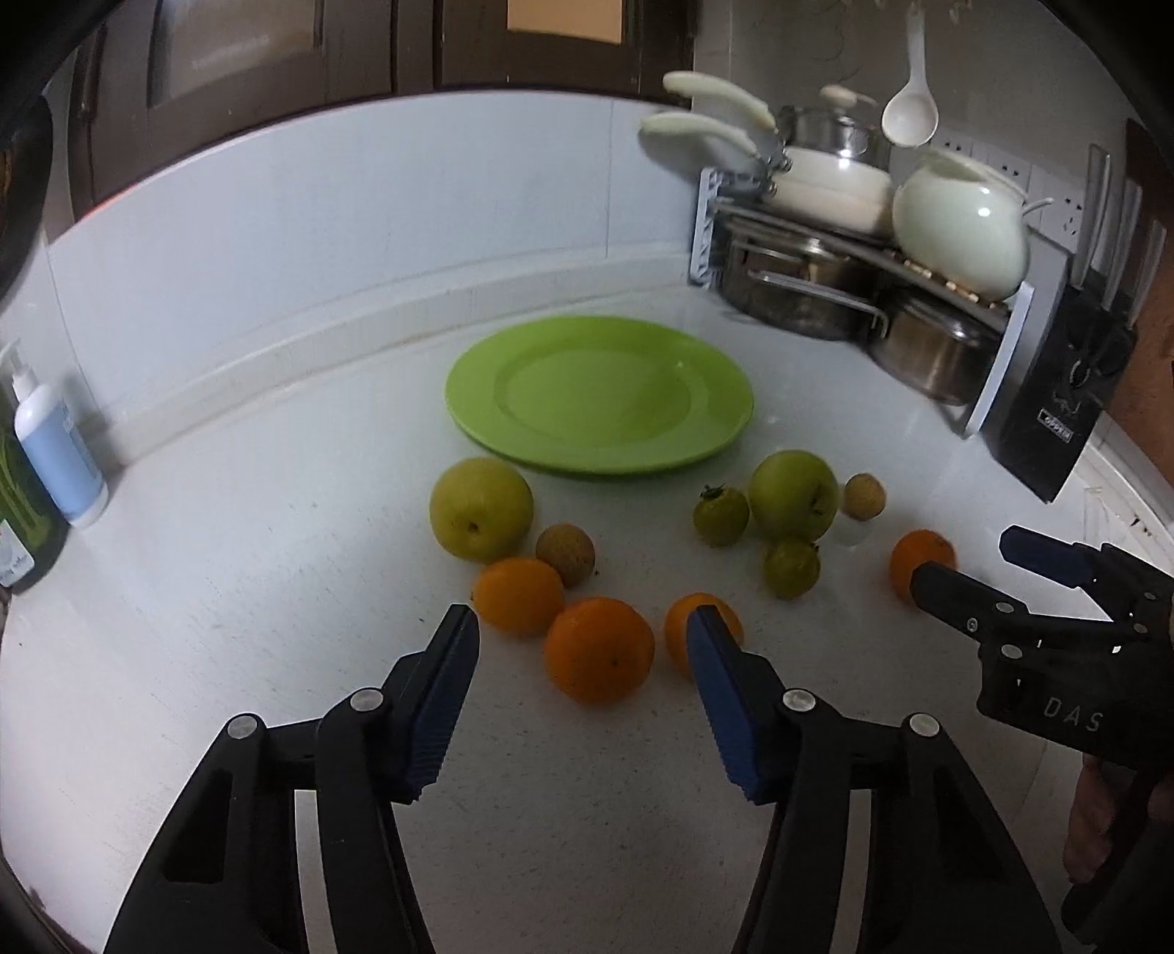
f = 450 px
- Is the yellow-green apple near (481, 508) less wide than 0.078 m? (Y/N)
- Y
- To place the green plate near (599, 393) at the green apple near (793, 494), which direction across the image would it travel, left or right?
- Right
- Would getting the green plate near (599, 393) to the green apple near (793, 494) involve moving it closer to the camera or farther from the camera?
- Closer
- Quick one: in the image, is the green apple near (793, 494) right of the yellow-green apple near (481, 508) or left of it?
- Right
